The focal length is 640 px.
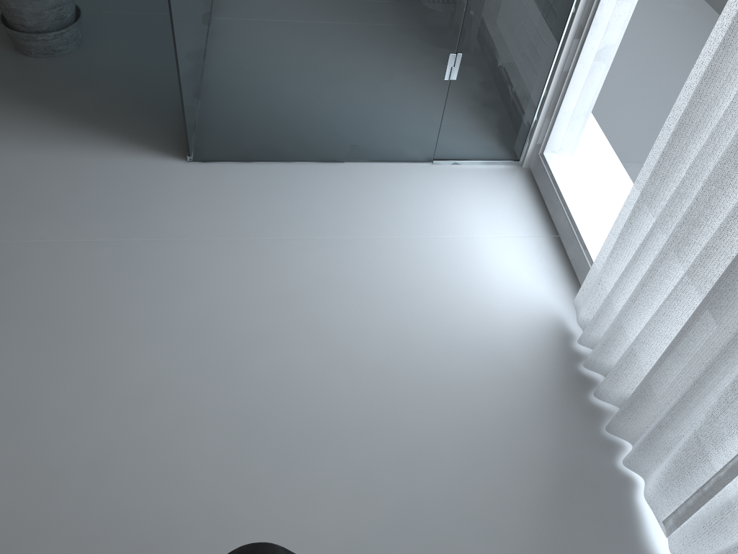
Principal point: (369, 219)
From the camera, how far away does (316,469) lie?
146 centimetres

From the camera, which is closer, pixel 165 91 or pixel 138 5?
pixel 165 91

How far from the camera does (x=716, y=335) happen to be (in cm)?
125

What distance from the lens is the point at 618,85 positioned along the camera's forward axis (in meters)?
1.81

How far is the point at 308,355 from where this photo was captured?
5.47 feet

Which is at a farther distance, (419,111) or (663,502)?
(419,111)

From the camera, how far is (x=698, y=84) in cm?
120

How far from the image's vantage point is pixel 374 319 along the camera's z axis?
1.77m

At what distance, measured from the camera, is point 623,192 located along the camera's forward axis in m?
1.78

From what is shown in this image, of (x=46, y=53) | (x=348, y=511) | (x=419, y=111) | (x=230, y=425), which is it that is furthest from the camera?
(x=46, y=53)

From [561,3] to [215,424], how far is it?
4.94ft

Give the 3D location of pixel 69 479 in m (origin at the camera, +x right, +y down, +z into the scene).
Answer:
(-0.65, 0.56, 1.39)

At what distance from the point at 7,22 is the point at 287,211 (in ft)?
4.60

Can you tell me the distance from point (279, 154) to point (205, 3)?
1.89 feet

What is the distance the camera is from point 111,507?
4.45 feet

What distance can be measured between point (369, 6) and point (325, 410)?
112cm

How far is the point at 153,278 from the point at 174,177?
0.43 m

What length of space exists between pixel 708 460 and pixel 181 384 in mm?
1181

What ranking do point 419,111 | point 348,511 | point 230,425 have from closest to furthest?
point 348,511
point 230,425
point 419,111

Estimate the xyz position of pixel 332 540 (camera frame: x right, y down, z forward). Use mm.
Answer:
(-77, 681, 1353)

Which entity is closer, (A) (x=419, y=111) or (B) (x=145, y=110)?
(A) (x=419, y=111)

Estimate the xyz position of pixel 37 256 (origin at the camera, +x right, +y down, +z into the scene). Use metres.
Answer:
(-0.94, 0.10, 1.81)

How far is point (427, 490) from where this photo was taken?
1.45 meters
